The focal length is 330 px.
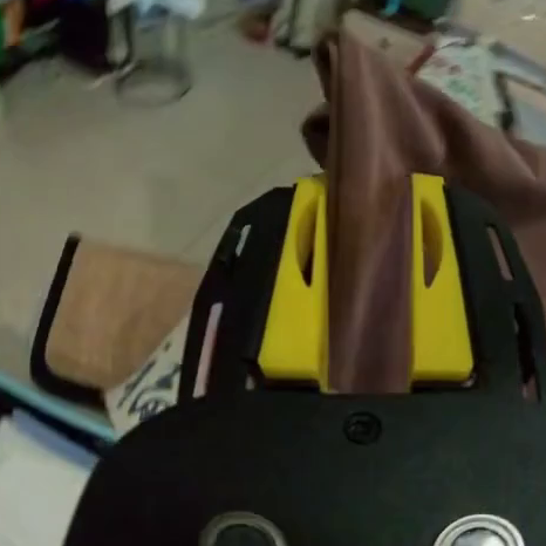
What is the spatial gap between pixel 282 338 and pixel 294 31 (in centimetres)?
199.8

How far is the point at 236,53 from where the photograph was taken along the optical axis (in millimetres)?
1627

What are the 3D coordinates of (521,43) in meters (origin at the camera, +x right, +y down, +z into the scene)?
(1.280, -1.154, 1.077)

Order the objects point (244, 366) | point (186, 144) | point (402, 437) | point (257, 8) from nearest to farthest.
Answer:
point (402, 437)
point (244, 366)
point (186, 144)
point (257, 8)

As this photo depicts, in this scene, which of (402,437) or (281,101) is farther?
(281,101)

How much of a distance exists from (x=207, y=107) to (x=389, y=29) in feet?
3.026

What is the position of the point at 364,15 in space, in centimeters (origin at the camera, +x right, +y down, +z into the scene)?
(37.3, -118.0, 116.5)

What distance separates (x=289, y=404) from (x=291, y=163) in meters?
1.241

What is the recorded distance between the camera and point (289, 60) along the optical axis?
5.395ft

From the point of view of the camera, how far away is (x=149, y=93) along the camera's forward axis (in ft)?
4.507

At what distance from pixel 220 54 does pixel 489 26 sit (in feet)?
5.072

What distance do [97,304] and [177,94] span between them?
1043 millimetres

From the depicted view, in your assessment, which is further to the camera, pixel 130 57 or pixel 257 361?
pixel 130 57

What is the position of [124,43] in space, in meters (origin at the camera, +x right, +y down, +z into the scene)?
(-0.757, -0.948, 1.220)

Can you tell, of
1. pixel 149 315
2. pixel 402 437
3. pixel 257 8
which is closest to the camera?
pixel 402 437

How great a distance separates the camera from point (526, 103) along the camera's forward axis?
856 millimetres

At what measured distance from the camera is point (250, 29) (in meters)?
1.682

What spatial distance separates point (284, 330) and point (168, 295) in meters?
0.837

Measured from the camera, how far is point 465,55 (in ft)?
3.379

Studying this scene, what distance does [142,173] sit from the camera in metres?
1.138

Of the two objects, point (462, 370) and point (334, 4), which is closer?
point (462, 370)

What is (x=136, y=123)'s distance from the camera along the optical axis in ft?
4.150

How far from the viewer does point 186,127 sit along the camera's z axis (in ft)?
4.191
